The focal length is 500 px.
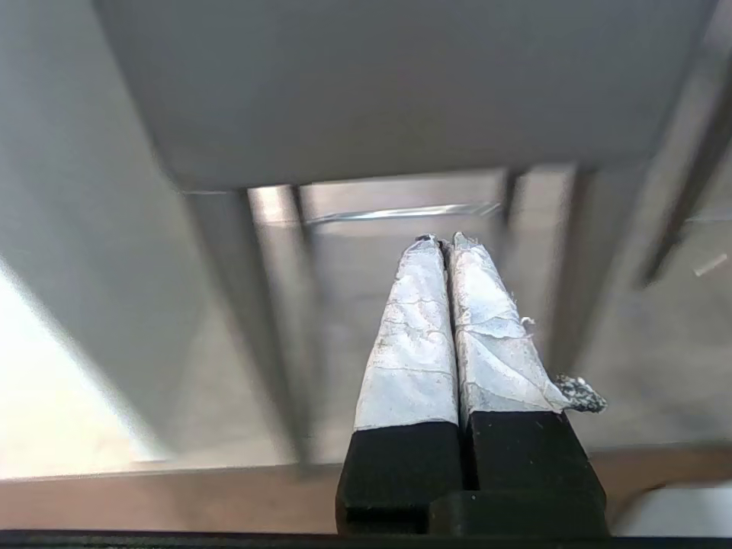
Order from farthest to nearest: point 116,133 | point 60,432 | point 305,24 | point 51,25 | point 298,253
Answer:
point 298,253 > point 60,432 > point 116,133 > point 51,25 > point 305,24

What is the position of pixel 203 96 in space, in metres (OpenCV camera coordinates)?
(-0.106, -0.117, 0.334)

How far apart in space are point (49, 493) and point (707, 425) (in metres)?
1.045

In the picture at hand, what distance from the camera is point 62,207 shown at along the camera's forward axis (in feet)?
2.025

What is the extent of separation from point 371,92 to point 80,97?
50.2cm

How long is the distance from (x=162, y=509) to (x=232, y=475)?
10.7cm

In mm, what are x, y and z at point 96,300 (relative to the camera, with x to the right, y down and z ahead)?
(-352, 35, 671)

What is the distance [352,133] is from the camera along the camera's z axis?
0.353 meters

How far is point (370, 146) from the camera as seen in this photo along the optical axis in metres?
0.360

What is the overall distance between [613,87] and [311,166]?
21.8cm

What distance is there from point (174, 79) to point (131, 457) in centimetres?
69.8

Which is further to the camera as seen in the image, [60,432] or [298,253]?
[298,253]

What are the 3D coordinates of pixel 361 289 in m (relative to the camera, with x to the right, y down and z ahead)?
(-0.007, 0.031, 1.044)

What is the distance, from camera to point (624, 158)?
1.207 ft

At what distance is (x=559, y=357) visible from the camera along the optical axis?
1.808 ft

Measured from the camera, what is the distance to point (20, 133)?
1.815 feet

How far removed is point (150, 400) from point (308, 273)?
0.421 meters

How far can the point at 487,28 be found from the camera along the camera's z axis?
299 mm

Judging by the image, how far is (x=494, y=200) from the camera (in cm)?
122.6

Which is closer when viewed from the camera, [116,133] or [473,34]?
[473,34]

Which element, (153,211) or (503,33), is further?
(153,211)

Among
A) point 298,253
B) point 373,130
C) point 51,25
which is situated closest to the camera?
point 373,130

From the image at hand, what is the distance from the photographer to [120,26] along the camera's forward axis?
0.304 meters
